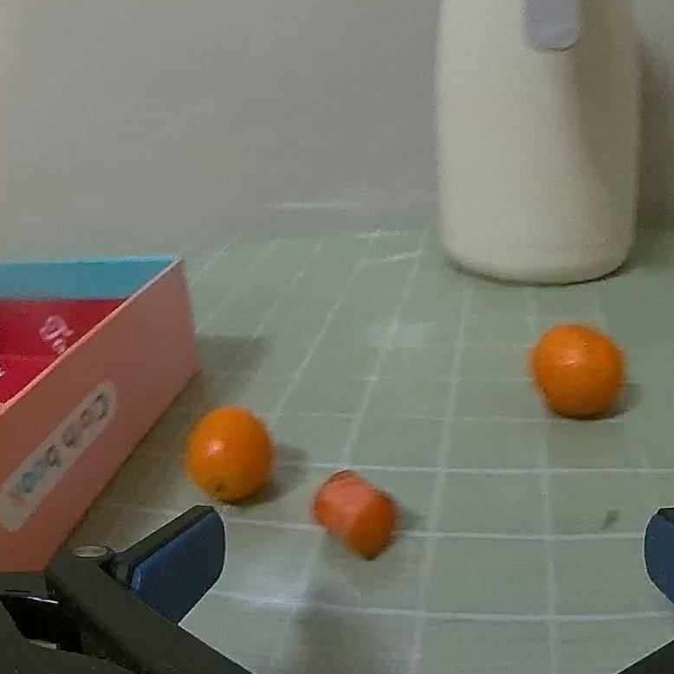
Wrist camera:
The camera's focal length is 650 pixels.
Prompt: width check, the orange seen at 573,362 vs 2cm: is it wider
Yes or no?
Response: Yes

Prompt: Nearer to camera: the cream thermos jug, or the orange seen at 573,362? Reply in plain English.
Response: When the cream thermos jug and the orange seen at 573,362 are compared by distance to the camera, the closer is the orange.

